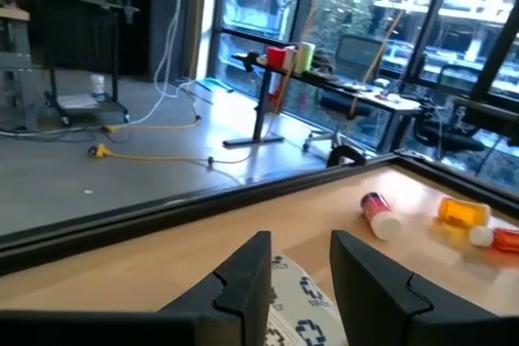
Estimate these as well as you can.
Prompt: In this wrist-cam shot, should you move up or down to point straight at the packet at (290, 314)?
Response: Down, in the image.

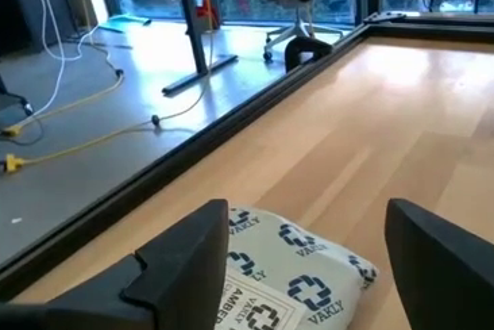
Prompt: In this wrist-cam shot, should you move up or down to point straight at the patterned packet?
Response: Down, in the image.

